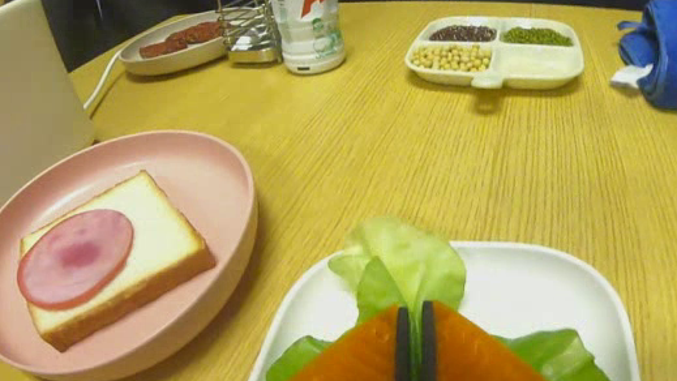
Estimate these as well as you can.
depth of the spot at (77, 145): 319 millimeters
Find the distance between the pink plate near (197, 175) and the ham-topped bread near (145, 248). 86 millimeters
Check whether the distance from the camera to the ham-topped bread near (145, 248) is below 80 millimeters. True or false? False
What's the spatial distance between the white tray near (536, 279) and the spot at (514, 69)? 226 millimeters
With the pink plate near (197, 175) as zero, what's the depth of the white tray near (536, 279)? -109 millimeters
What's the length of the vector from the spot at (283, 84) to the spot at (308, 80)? 26 millimeters
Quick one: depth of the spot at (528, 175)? 233 millimeters
